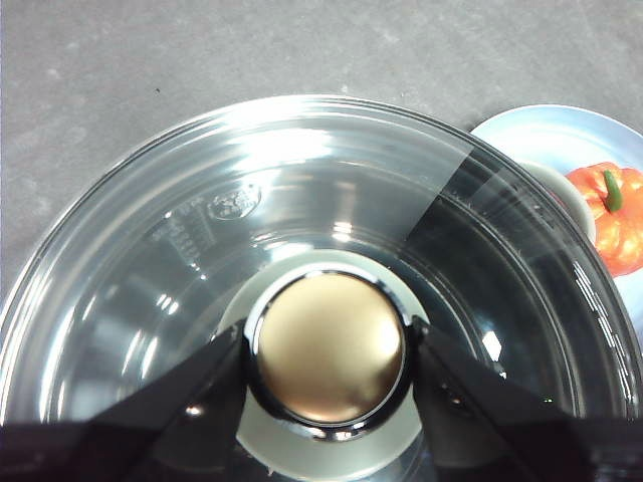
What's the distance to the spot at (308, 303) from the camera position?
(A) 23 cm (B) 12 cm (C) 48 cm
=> B
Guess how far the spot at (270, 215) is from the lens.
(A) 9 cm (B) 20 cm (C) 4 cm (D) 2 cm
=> B
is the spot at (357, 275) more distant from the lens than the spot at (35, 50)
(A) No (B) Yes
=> A
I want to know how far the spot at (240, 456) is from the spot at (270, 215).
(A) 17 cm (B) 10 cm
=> B
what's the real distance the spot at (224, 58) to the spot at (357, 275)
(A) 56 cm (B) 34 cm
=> B
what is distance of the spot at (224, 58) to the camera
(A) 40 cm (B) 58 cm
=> A
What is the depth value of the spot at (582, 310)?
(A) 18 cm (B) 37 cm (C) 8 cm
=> A
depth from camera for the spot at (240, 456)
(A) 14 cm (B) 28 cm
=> A
